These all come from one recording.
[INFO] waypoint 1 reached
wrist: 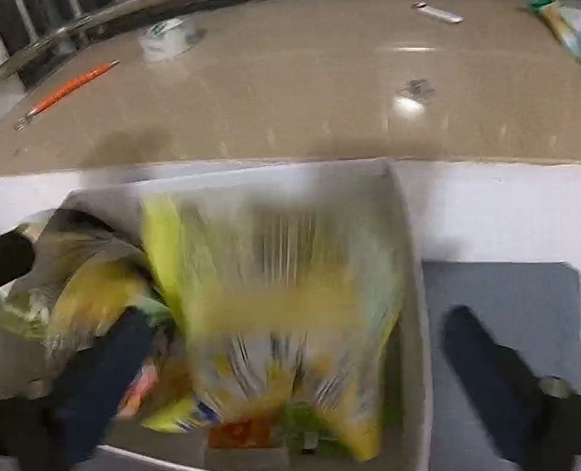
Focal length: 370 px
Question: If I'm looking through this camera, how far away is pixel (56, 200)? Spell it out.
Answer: Fifteen inches

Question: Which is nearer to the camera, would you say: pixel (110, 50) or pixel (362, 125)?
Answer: Pixel (362, 125)

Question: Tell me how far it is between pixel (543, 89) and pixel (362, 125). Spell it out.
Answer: Eight inches

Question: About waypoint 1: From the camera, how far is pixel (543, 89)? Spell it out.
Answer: Eleven inches

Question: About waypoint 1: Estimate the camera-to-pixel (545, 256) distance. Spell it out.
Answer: Eleven inches

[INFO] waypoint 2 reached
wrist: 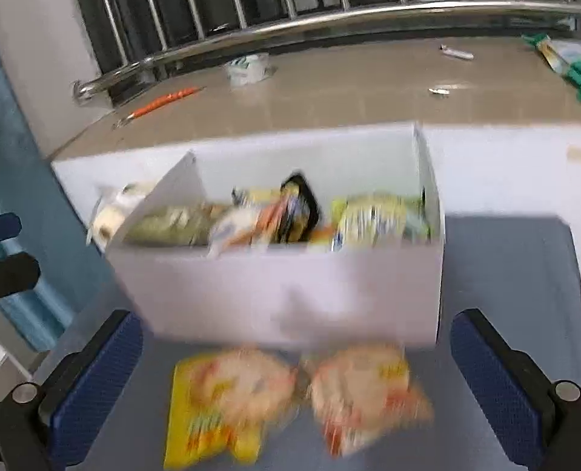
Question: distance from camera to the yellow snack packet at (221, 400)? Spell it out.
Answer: Ten inches

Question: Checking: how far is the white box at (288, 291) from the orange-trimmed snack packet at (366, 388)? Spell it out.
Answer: Four inches

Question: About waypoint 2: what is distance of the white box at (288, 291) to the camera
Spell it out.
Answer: Eleven inches

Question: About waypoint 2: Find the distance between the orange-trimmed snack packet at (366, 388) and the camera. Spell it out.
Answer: Ten inches

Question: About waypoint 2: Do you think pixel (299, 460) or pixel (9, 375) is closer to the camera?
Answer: Pixel (299, 460)

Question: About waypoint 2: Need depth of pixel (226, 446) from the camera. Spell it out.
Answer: Ten inches

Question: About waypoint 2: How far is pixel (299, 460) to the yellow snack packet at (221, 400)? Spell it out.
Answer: Three inches

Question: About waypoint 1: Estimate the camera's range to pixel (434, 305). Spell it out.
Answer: Twelve inches

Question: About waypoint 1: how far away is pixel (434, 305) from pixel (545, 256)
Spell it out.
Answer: Five inches

